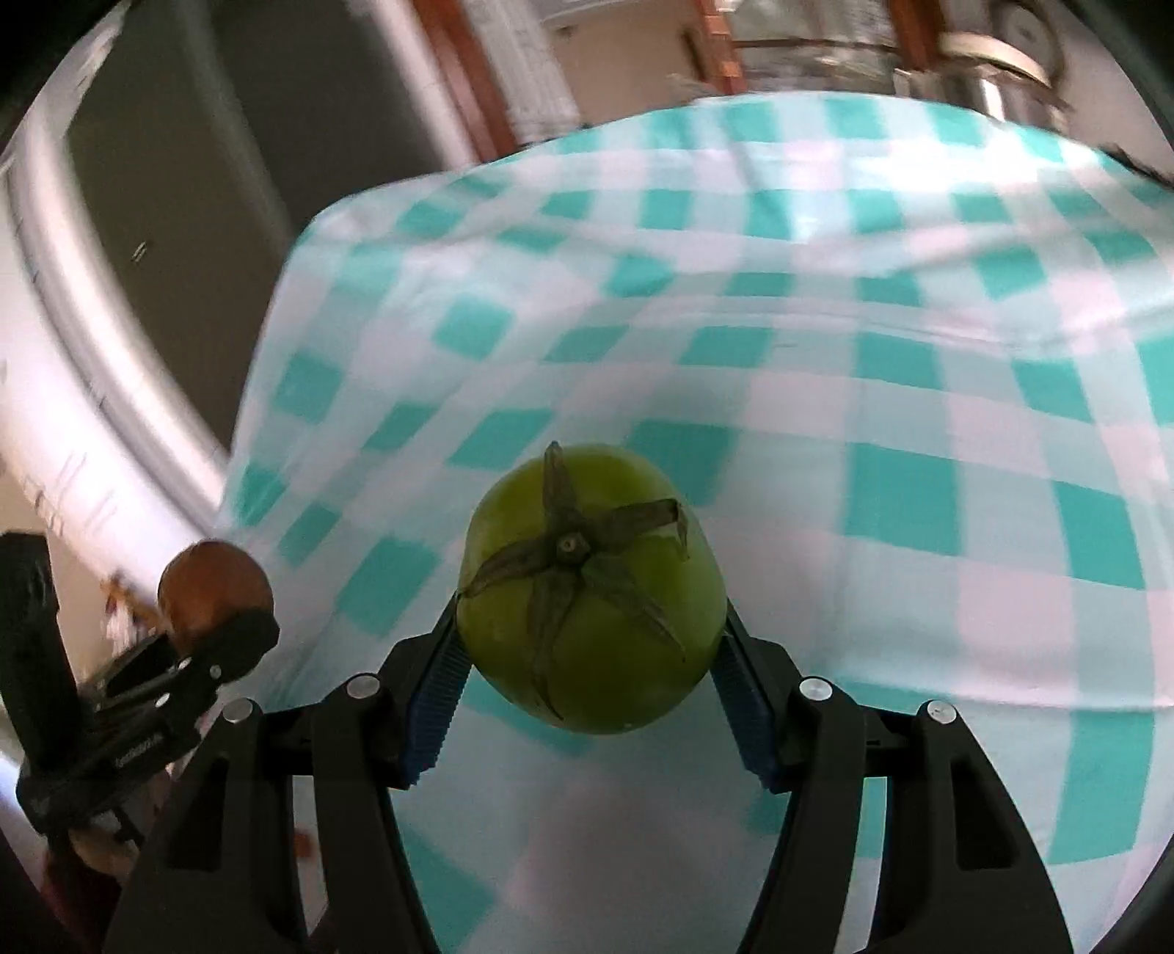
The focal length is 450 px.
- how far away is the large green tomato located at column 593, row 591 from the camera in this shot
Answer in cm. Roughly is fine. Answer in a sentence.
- The camera is separated from the large green tomato located at column 593, row 591 by 8 cm.
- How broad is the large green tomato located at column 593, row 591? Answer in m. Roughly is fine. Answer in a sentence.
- To grasp the large green tomato located at column 593, row 591, the gripper must open about 0.06 m.
